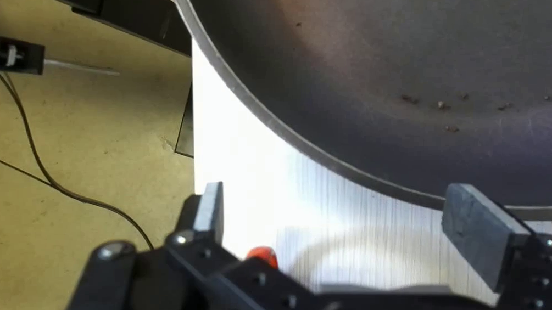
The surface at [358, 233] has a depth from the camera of 0.25 m.
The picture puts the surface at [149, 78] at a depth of 1.31 m.
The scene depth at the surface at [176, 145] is 1.31 m.
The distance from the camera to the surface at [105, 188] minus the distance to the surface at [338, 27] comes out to 1.13 m.
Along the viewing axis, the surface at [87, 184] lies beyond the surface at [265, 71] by 1.16 m.
